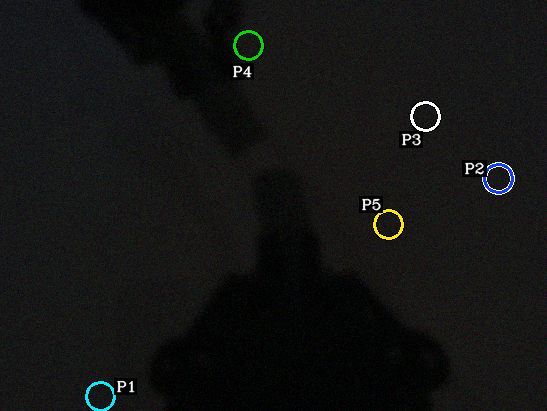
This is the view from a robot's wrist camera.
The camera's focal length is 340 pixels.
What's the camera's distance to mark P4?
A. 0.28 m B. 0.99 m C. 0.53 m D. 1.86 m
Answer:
C
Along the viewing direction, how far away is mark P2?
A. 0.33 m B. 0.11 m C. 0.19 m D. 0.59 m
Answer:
A
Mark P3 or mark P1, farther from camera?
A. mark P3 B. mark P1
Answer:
A
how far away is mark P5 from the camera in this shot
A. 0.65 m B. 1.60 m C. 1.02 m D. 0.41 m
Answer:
D
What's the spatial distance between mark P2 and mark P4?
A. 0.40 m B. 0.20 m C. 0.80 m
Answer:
A
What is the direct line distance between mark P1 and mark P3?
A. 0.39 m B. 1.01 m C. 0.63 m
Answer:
A
